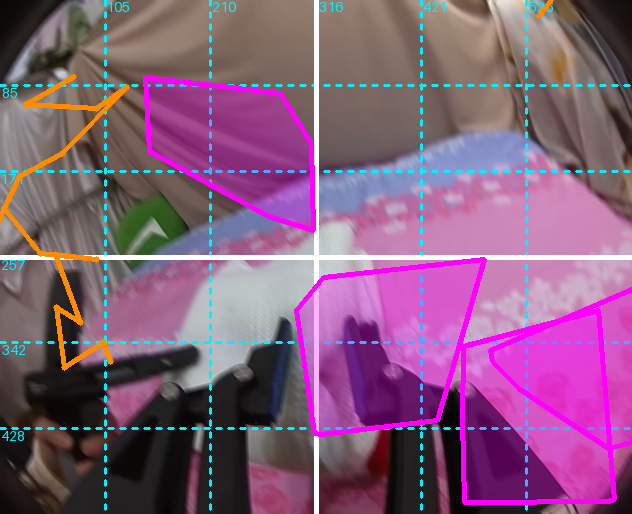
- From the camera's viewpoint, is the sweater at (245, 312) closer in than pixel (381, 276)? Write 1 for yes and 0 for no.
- 1
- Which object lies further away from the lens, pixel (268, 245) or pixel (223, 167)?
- Pixel (223, 167).
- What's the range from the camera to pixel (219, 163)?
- 73.2 centimetres.
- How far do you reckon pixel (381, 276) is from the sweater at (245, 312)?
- 16.8 centimetres.
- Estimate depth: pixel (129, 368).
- 12.2 centimetres.
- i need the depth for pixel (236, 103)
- 53.5 centimetres.
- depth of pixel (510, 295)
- 18.7 centimetres.
